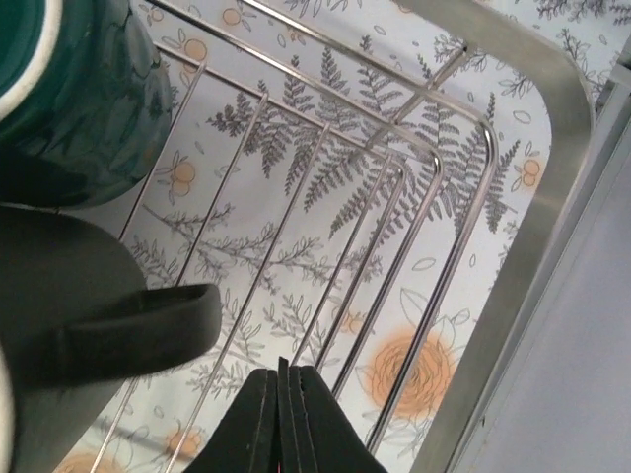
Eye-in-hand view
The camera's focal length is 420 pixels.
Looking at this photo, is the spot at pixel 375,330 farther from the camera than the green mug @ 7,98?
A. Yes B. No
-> A
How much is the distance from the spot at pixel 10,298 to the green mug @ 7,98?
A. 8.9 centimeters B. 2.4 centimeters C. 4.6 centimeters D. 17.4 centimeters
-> C
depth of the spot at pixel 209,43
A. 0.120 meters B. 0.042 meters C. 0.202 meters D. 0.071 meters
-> C
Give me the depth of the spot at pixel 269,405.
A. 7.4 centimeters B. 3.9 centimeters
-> A
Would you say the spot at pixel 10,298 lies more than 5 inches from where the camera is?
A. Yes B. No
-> B
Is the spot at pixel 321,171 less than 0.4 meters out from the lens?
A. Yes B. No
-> A
